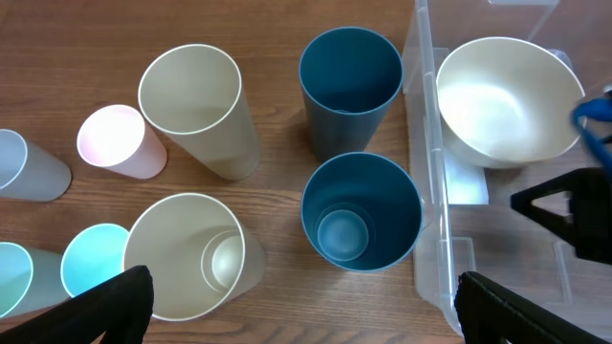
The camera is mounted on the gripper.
(1) Say someone nudges the light blue cup near [92, 258] straight away from the middle of the picture. Would it slide right or left?
Solution: Left
(2) Which side edge of the image, left or right, would the light blue cup near [92, 258] reach first if pushed sideways along the shortest route out?
Solution: Left
